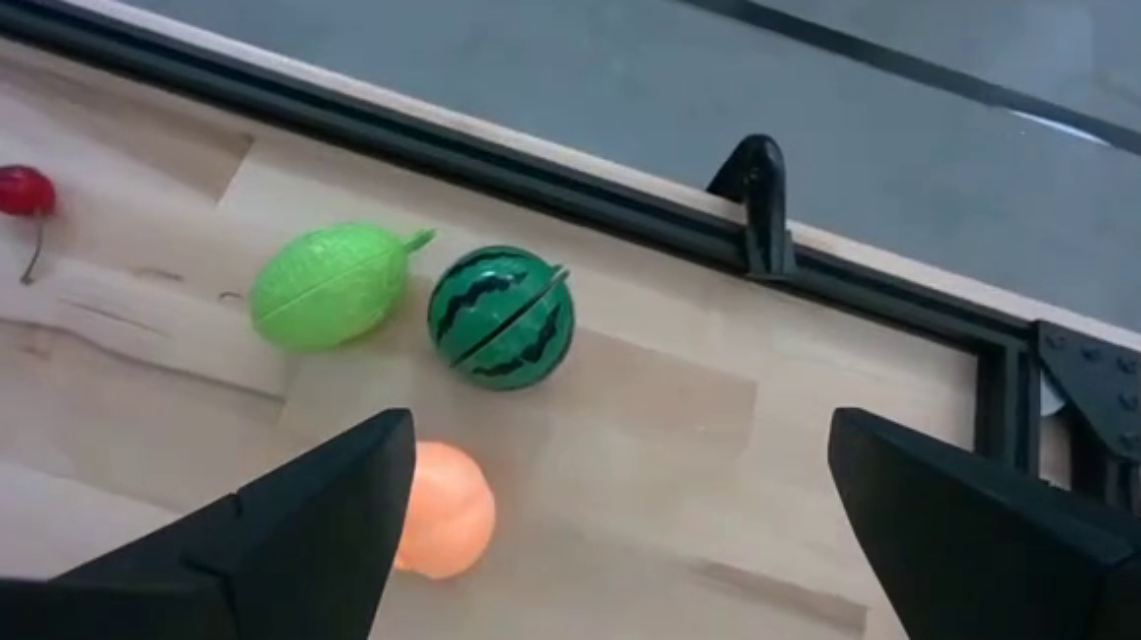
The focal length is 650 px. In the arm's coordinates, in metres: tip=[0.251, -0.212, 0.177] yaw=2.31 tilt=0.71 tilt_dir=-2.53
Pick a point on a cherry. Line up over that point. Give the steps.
Cherry: pixel (20, 192)
Spot straight below the gripper: (557, 510)
Offset right in the picture ≈ -0.240 m
Offset up in the picture ≈ 0.130 m
Picture right, in the arm's axes = (cos(yaw), sin(yaw)) = (cos(2.31), sin(2.31)) = (-0.674, 0.739)
Picture up, in the arm's axes = (-sin(yaw), cos(yaw)) = (-0.739, -0.674)
Move = offset right × picture right + offset up × picture up = -0.240 × (-0.674, 0.739) + 0.130 × (-0.739, -0.674) = (0.066, -0.265) m
New position = tip + move = (0.251, -0.212) + (0.066, -0.265) = (0.317, -0.477) m
Distance to move = √(0.066² + (-0.265)²) = 0.273 m
Lined up already (within 0.02 m)? 0.273 ≥ 0.02, so no
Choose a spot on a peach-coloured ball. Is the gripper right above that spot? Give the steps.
Peach-coloured ball: pixel (438, 511)
Spot straight below the gripper: (557, 510)
Offset right in the picture ≈ -0.048 m
Offset up in the picture ≈ -0.004 m
Picture right, in the arm's axes = (cos(yaw), sin(yaw)) = (cos(2.31), sin(2.31)) = (-0.674, 0.739)
Picture up, in the arm's axes = (-sin(yaw), cos(yaw)) = (-0.739, -0.674)
Move = offset right × picture right + offset up × picture up = -0.048 × (-0.674, 0.739) + (-0.004) × (-0.739, -0.674) = (0.035, -0.033) m
New position = tip + move = (0.251, -0.212) + (0.035, -0.033) = (0.286, -0.245) m
Distance to move = √(0.035² + (-0.033)²) = 0.048 m
Lined up (within 0.02 m)? 0.048 ≥ 0.02, so no
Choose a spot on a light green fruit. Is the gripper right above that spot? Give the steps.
Light green fruit: pixel (334, 286)
Spot straight below the gripper: (557, 510)
Offset right in the picture ≈ -0.096 m
Offset up in the picture ≈ 0.083 m
Picture right, in the arm's axes = (cos(yaw), sin(yaw)) = (cos(2.31), sin(2.31)) = (-0.674, 0.739)
Picture up, in the arm's axes = (-sin(yaw), cos(yaw)) = (-0.739, -0.674)
Move = offset right × picture right + offset up × picture up = -0.096 × (-0.674, 0.739) + 0.083 × (-0.739, -0.674) = (0.003, -0.127) m
New position = tip + move = (0.251, -0.212) + (0.003, -0.127) = (0.254, -0.339) m
Distance to move = √(0.003² + (-0.127)²) = 0.127 m
Lined up (within 0.02 m)? 0.127 ≥ 0.02, so no
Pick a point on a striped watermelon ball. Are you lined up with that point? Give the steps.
Striped watermelon ball: pixel (501, 314)
Spot straight below the gripper: (557, 510)
Offset right in the picture ≈ -0.027 m
Offset up in the picture ≈ 0.070 m
Picture right, in the arm's axes = (cos(yaw), sin(yaw)) = (cos(2.31), sin(2.31)) = (-0.674, 0.739)
Picture up, in the arm's axes = (-sin(yaw), cos(yaw)) = (-0.739, -0.674)
Move = offset right × picture right + offset up × picture up = -0.027 × (-0.674, 0.739) + 0.070 × (-0.739, -0.674) = (-0.034, -0.067) m
New position = tip + move = (0.251, -0.212) + (-0.034, -0.067) = (0.217, -0.279) m
Distance to move = √((-0.034)² + (-0.067)²) = 0.075 m
Lined up (within 0.02 m)? 0.075 ≥ 0.02, so no
